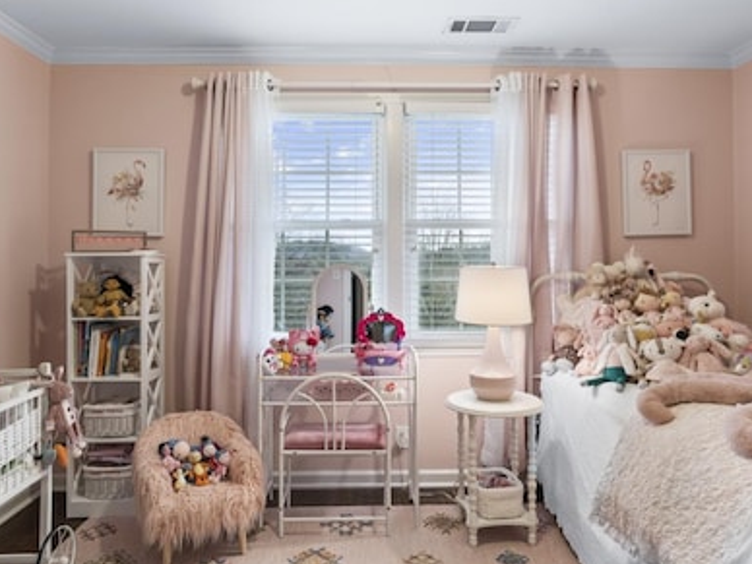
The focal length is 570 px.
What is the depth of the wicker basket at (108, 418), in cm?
288.5
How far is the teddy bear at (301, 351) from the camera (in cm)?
288.1
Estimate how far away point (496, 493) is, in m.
2.551
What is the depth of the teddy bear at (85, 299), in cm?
285.5
